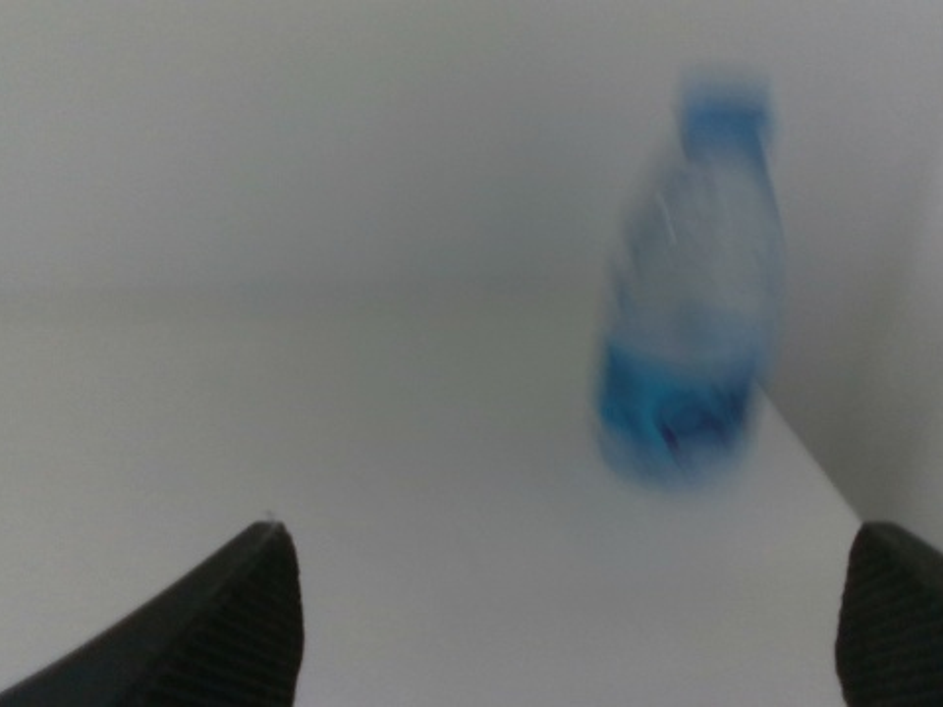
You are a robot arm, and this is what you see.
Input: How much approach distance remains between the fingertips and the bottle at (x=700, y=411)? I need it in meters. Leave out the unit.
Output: 0.226
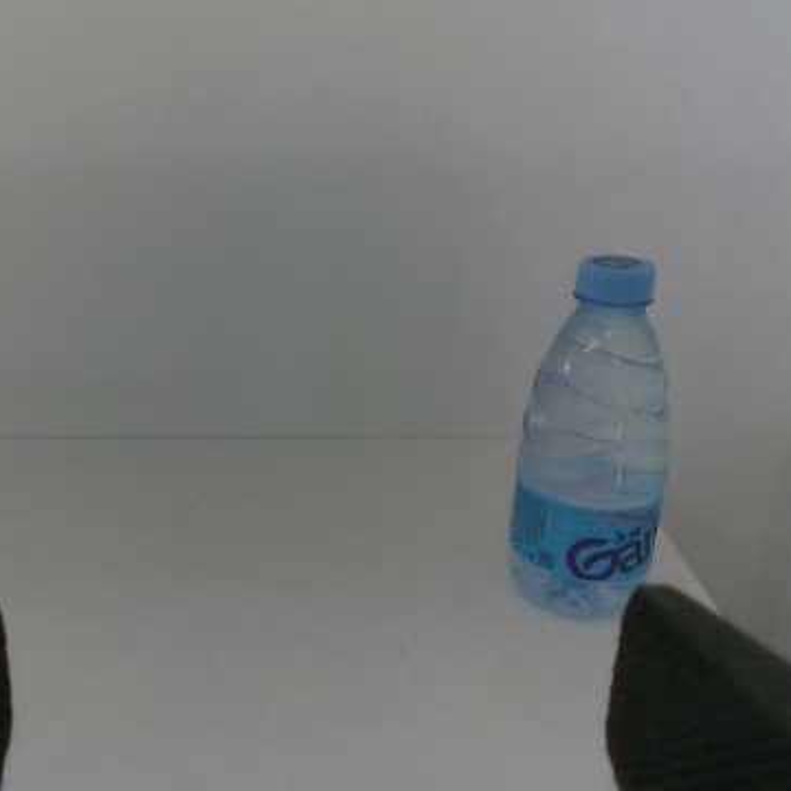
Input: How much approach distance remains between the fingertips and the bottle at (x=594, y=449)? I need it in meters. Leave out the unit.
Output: 0.303
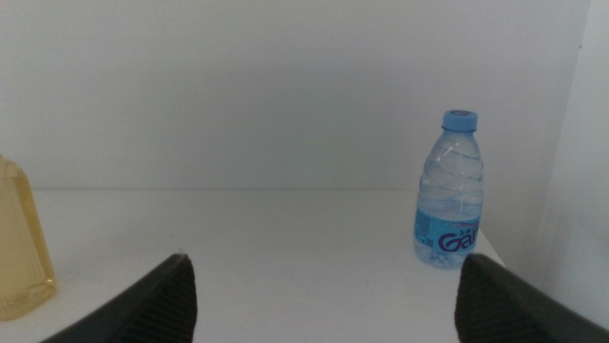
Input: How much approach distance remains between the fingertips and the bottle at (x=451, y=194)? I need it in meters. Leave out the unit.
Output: 0.302
